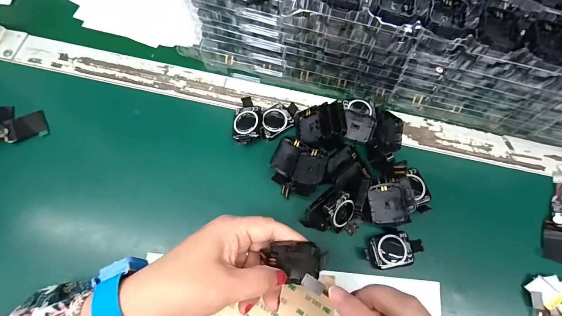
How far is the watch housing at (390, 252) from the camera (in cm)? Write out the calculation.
Edges: (365, 253), (422, 243)
True span ~ 5.7 cm
Span in the image = sqrt((422 - 365)**2 + (253 - 243)**2) = 58 px
Focal length ~ 300 px
Distance from the camera = focal length * true span / span in the image = 300 * 5.7 / 58 = 29.5 cm
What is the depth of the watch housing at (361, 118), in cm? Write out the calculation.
Edges: (359, 98), (359, 142)
True span ~ 4.9 cm
Span in the image = 142 - 98 = 44 px
Distance from the camera = focal length * true span / span in the image = 300 * 4.9 / 44 = 33.4 cm
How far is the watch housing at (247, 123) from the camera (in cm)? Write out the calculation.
Edges: (248, 96), (245, 144)
True span ~ 5.3 cm
Span in the image = sqrt((248 - 245)**2 + (144 - 96)**2) = 48 px
Distance from the camera = focal length * true span / span in the image = 300 * 5.3 / 48 = 33.1 cm
